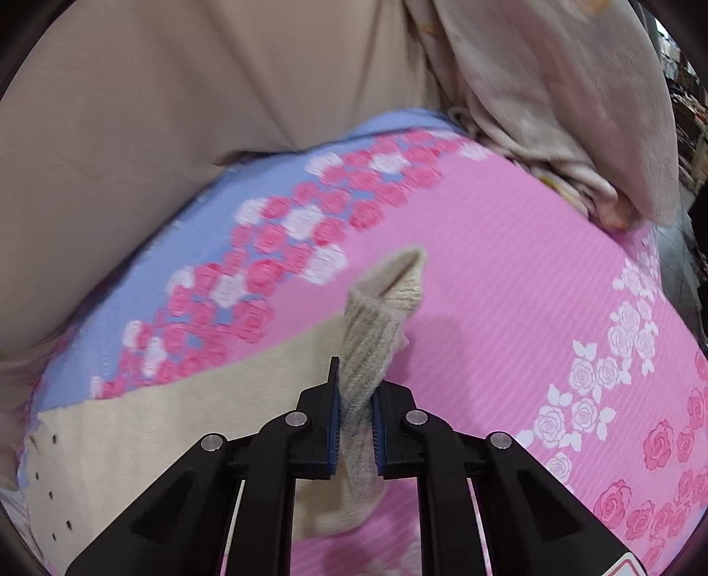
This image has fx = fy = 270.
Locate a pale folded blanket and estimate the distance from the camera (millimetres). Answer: (552, 110), 170 mm
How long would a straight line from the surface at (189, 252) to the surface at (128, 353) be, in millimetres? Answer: I get 127 mm.
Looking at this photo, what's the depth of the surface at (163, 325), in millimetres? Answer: Maybe 206 mm.
